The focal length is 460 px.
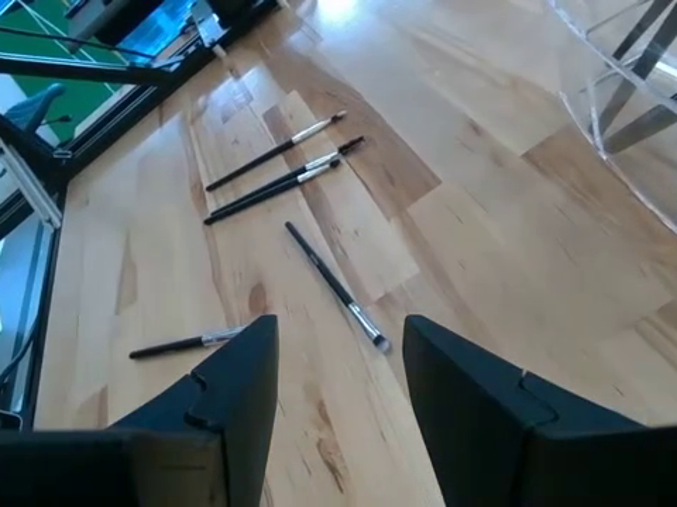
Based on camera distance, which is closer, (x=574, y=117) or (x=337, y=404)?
(x=337, y=404)

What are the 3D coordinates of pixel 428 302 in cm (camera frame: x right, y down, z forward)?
(5.0, 2.8, 26.5)

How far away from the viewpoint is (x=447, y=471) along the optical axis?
0.277ft

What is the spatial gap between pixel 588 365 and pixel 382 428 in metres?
0.10

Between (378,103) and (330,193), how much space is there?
9.3 centimetres

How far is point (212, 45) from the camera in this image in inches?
23.84

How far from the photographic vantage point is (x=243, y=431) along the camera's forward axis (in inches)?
2.67

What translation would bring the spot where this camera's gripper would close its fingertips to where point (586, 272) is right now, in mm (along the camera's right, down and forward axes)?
(118, -9, 122)

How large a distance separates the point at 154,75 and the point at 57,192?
0.23 metres

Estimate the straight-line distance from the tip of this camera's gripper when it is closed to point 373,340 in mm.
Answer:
159

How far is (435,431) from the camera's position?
0.09 meters

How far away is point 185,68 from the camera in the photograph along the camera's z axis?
62.8 centimetres

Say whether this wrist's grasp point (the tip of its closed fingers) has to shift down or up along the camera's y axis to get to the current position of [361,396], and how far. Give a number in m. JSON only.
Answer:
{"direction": "down", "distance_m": 0.060}

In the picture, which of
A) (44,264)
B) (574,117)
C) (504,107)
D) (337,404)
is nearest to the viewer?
(337,404)

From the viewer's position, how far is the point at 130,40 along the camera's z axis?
94.2 cm

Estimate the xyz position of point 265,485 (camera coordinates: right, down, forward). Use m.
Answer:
(-0.041, 0.130, 0.253)

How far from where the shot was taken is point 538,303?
235 mm

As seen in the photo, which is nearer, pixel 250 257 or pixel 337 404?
pixel 337 404

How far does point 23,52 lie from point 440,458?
0.73 metres

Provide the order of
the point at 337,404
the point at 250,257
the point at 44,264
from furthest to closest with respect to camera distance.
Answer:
1. the point at 44,264
2. the point at 250,257
3. the point at 337,404

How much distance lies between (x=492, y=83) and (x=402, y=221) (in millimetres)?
123

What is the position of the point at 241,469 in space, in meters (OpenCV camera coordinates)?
(-0.015, 0.033, 0.068)

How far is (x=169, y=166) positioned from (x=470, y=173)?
35.9 cm

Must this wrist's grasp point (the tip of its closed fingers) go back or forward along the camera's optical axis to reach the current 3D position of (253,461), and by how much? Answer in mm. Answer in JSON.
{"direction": "back", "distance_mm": 33}

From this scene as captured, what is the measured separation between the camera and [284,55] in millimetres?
522

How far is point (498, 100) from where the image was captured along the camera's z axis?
32.1 centimetres

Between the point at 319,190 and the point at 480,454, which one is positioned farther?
the point at 319,190
